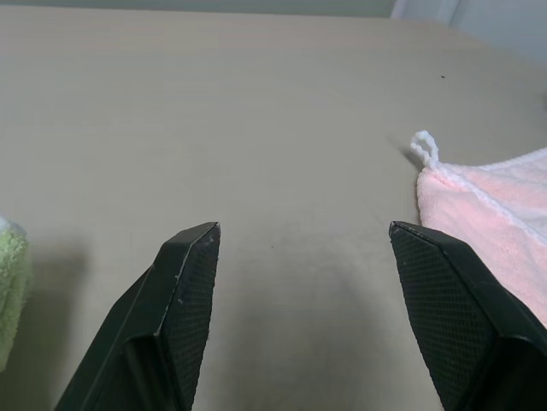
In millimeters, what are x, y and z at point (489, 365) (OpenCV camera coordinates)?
(39, 29, 60)

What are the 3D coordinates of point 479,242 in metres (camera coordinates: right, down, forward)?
(0.146, 0.026, 0.238)

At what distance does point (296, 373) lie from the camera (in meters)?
0.157

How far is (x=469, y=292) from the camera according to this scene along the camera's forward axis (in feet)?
0.213

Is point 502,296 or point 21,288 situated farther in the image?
point 21,288

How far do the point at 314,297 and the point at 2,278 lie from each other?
0.493 ft

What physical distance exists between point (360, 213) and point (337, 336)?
0.104 m

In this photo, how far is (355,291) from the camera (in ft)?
0.652

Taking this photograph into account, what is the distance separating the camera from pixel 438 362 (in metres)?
0.075

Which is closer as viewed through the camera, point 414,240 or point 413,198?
point 414,240

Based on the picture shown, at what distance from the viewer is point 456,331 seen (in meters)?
0.068

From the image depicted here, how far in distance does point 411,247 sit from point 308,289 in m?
0.113

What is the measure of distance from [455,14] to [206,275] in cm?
122.8

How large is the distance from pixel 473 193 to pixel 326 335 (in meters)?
0.182

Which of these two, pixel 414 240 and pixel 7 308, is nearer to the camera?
pixel 414 240

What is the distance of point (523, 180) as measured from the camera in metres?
0.316

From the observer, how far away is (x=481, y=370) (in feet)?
0.201

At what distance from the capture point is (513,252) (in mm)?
235

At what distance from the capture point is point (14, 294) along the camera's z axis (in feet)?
0.501

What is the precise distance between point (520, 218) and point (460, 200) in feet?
0.151

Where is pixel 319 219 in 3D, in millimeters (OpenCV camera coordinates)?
(32, 9, 240)

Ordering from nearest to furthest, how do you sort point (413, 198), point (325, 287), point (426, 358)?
point (426, 358) < point (325, 287) < point (413, 198)

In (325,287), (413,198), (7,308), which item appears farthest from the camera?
(413,198)
